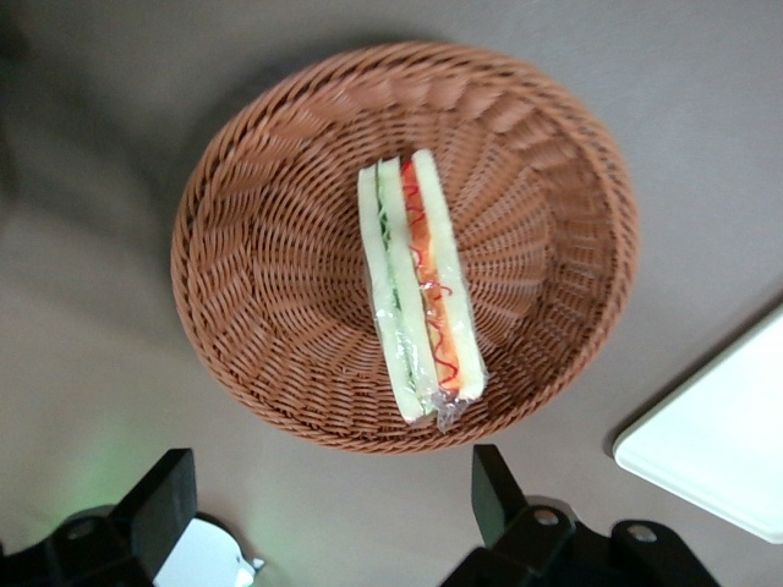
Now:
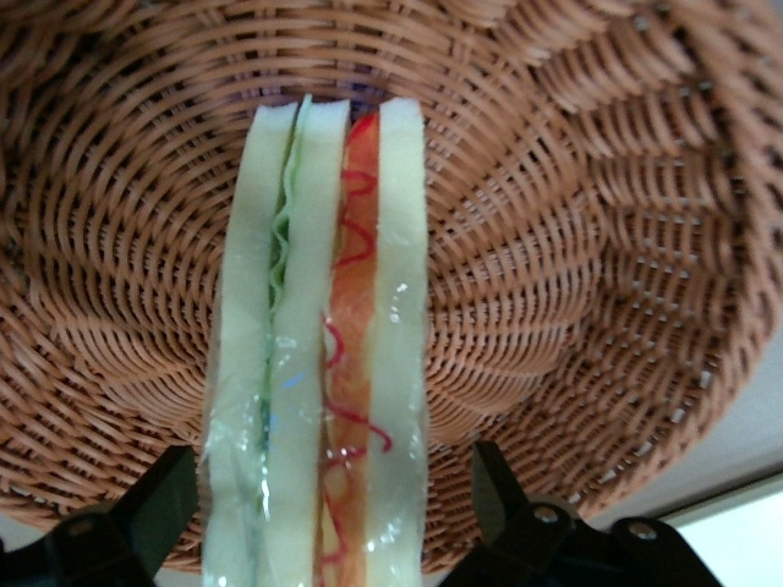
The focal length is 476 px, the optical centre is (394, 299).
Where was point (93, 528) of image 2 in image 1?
on the gripper
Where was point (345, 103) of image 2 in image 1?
[397, 158]
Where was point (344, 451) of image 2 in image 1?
[432, 299]
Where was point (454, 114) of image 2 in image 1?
[446, 149]
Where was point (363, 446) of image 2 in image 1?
[440, 294]
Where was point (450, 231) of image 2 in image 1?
[461, 206]
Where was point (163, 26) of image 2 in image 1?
[313, 148]
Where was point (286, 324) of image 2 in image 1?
[395, 254]
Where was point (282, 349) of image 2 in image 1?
[396, 264]
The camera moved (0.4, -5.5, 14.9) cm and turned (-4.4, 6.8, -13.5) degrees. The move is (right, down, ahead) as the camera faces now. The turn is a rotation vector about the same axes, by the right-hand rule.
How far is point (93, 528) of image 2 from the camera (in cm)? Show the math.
Match in image 1: it moves with the camera, so can't triangulate
Depth: about 10.2 cm
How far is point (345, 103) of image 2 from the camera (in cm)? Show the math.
Match in image 1: (397, 158)
Lens distortion: small
Corrected for the turn = (397, 158) rotated by (4.4, -6.8, 13.5) degrees = (378, 115)
Disparity in x = 378 - 345 = 33 px
Pixels from centre = 378 - 394 = -16 px
Depth = (focal length * move right - pixels from centre * move ahead) / disparity = (476 * 0.4 - (-16) * 14.9) / 33 = (190.4 - (-238.4)) / 33 = 428.8 / 33 = 13.0 cm
